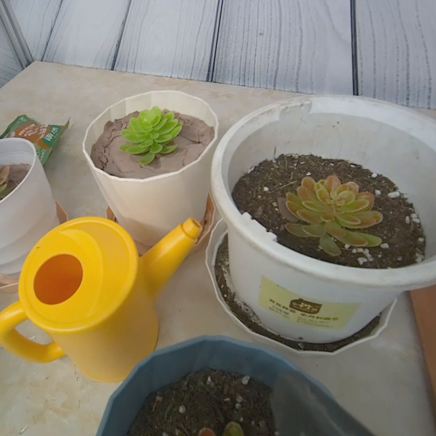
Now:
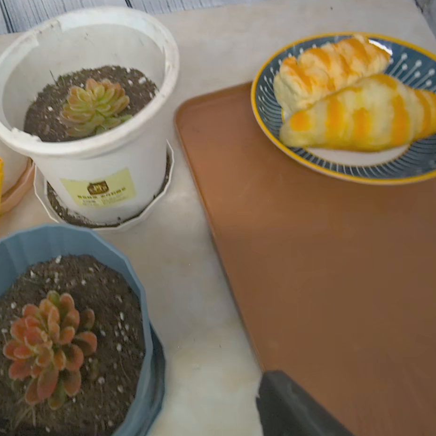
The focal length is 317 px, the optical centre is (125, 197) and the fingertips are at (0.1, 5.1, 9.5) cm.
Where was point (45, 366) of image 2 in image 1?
out of view
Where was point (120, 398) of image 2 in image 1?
out of view
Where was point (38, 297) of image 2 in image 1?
[215, 419]
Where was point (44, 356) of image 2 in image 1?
out of view
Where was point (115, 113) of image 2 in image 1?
[360, 228]
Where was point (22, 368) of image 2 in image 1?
out of view
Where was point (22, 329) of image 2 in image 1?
out of view
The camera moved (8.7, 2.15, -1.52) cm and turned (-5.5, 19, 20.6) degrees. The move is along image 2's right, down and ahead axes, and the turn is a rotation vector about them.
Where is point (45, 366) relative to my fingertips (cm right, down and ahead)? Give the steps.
Match in image 1: out of view, so can't triangulate
Estimated depth ≈ 18.6 cm
Right of the camera ≈ -4.7 cm
Down from the camera ≈ 9.2 cm
From the fingertips = (right, down, depth) - fingertips = (-4.7, 9.2, 18.6) - (0.1, 5.1, 9.5) = (-4.8, 4.1, 9.1) cm
If I closed now, would that point be between the fingertips? no
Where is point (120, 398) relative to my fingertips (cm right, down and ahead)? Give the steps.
Match in image 1: out of view, so can't triangulate
Estimated depth ≈ 18.4 cm
Right of the camera ≈ -0.3 cm
Down from the camera ≈ 10.9 cm
From the fingertips = (right, down, depth) - fingertips = (-0.3, 10.9, 18.4) - (0.1, 5.1, 9.5) = (-0.4, 5.8, 8.9) cm
If I closed now, would that point be between the fingertips? no
